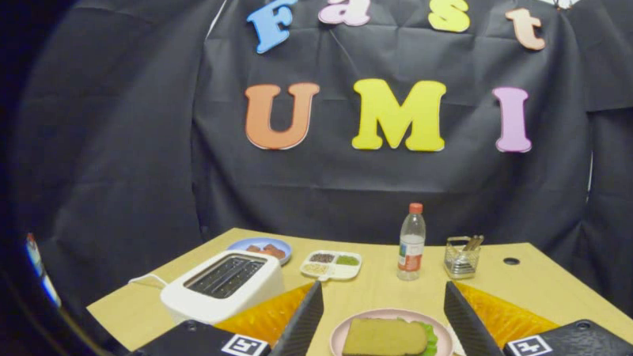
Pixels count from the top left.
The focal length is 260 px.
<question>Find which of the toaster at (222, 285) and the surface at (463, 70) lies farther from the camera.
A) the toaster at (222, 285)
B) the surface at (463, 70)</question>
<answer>B) the surface at (463, 70)</answer>
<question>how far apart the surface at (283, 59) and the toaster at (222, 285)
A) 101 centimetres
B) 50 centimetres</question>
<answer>A) 101 centimetres</answer>
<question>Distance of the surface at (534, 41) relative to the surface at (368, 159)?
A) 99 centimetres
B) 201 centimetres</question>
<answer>A) 99 centimetres</answer>
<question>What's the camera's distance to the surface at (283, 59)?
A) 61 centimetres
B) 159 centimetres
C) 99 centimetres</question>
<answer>C) 99 centimetres</answer>
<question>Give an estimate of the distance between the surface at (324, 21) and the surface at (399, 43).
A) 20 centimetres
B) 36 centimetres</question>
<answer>B) 36 centimetres</answer>
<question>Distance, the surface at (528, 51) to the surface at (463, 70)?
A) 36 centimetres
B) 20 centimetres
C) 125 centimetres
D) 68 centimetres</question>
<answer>A) 36 centimetres</answer>
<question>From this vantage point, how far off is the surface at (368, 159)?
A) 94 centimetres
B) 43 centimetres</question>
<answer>A) 94 centimetres</answer>
